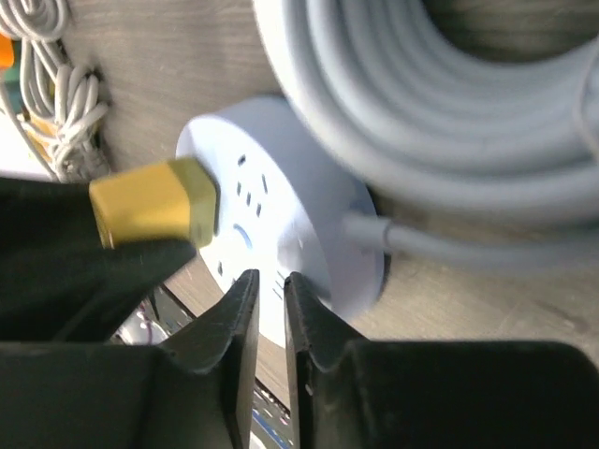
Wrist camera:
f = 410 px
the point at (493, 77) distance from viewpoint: 9.5 centimeters
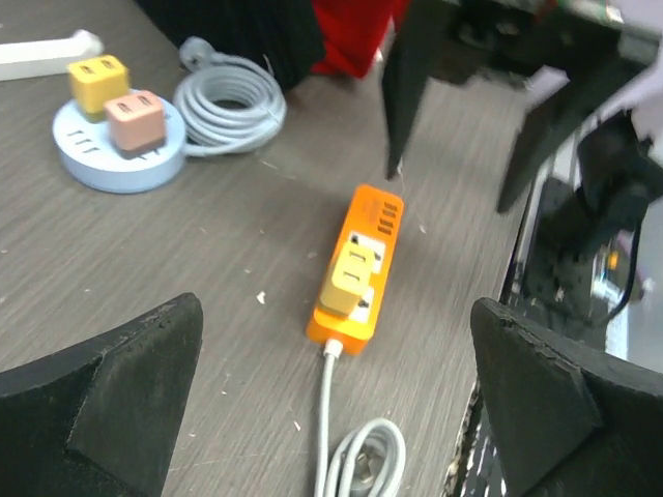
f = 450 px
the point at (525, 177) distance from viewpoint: 28.4 centimeters
